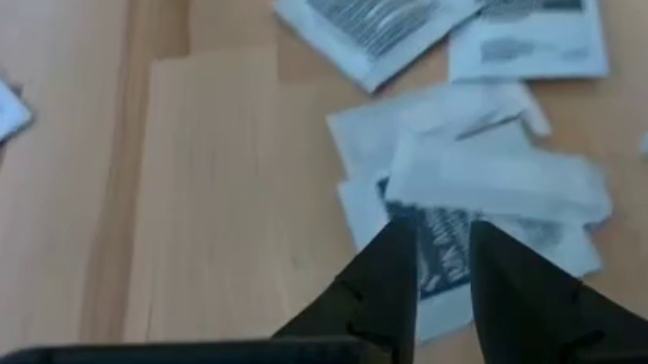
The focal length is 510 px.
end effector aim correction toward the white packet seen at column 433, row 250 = Left: 1 millimeter, down: 14 millimeters.
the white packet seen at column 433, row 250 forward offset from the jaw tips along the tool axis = 20 millimeters.
